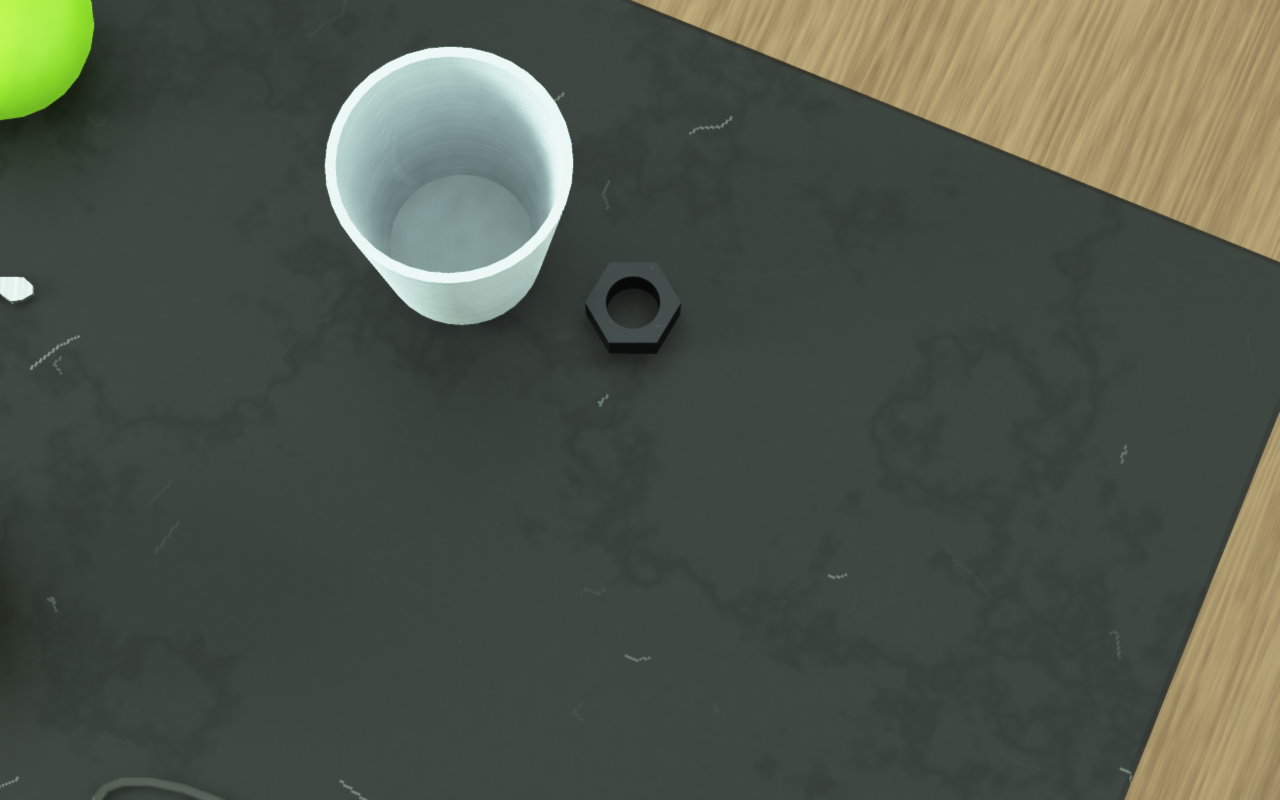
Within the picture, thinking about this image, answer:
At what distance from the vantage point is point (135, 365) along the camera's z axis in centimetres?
121.4

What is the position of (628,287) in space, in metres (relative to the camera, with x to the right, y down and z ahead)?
(-0.004, -0.035, 1.219)

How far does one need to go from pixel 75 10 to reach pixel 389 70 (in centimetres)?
11.4

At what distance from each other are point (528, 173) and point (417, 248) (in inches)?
1.85

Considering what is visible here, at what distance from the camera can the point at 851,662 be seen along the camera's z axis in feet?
3.906

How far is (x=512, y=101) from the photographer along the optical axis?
116.5cm

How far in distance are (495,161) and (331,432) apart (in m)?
0.098

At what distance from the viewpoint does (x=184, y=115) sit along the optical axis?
1.235 metres

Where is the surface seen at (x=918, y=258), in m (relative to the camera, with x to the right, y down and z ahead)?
(0.087, -0.044, 1.223)

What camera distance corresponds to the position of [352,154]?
1161 millimetres

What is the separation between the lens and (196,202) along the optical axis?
48.33 inches

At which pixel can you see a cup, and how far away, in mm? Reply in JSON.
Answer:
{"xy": [451, 179], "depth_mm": 1225}

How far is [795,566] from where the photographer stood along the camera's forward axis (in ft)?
3.930

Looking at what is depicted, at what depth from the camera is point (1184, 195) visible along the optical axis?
6.612 feet

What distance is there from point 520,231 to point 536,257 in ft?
0.210
